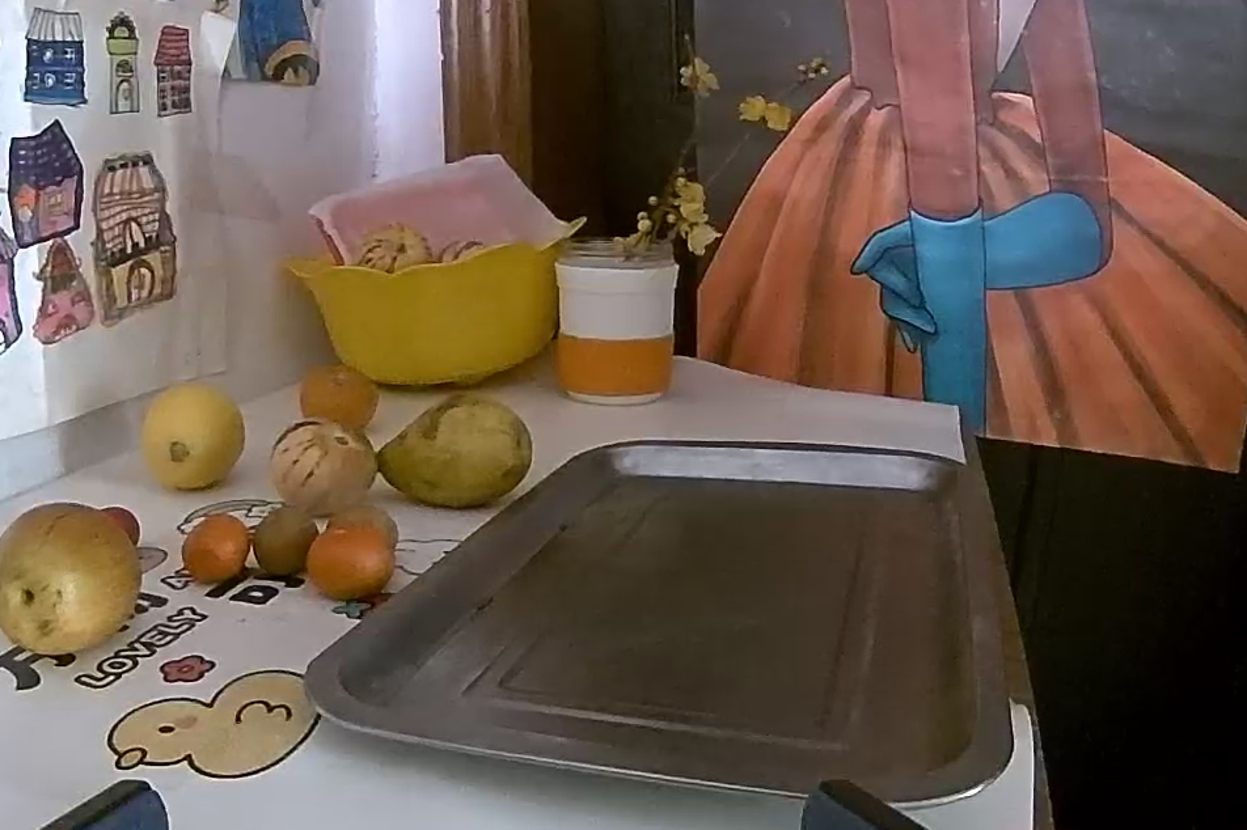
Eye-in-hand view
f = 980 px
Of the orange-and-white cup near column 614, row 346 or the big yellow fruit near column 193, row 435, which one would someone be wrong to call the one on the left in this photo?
The orange-and-white cup.

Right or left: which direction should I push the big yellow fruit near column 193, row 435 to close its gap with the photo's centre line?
Right.

